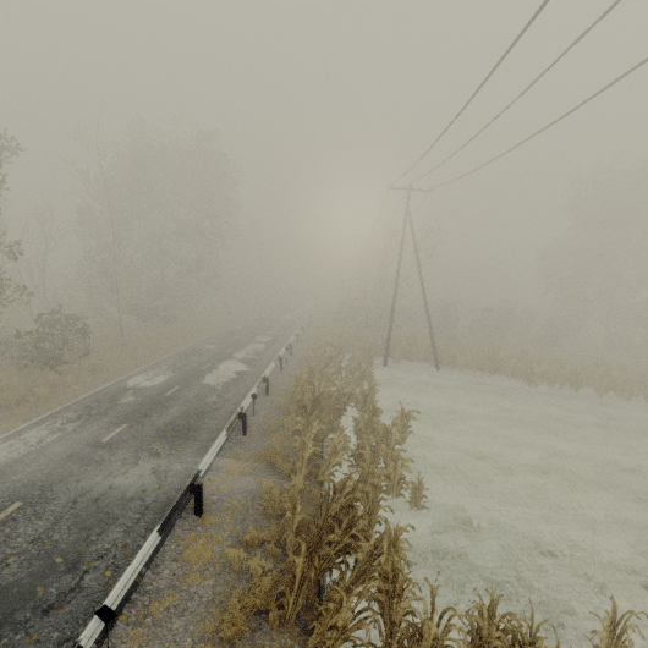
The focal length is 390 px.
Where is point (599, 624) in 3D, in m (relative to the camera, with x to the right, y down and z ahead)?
(5.54, 6.07, 7.71)

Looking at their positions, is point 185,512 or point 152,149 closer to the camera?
point 185,512

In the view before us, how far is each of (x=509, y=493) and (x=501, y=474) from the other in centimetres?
125

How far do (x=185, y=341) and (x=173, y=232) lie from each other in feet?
32.2

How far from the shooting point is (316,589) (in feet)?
24.0

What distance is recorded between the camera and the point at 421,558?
9.27 m

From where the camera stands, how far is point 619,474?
14.2m

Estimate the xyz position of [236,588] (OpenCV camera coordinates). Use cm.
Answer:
(-172, 518, 730)

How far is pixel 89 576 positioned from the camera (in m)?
7.10

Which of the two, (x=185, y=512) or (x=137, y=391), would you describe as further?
(x=137, y=391)

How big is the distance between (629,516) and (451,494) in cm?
510

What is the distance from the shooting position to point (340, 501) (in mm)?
8725

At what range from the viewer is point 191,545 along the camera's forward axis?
8337 mm

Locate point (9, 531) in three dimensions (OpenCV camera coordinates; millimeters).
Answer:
(-6883, 4538, 8079)

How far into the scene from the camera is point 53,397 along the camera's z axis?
680 inches

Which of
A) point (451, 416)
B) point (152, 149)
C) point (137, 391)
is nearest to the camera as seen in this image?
point (137, 391)

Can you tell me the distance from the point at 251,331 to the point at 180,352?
11.0m

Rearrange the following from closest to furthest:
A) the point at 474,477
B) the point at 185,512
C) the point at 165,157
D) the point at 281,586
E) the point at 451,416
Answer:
the point at 281,586
the point at 185,512
the point at 474,477
the point at 451,416
the point at 165,157

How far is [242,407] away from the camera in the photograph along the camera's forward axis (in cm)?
1494

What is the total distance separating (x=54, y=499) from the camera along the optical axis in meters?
9.31

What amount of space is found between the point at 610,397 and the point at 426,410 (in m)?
12.1

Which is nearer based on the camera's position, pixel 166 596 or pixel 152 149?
pixel 166 596
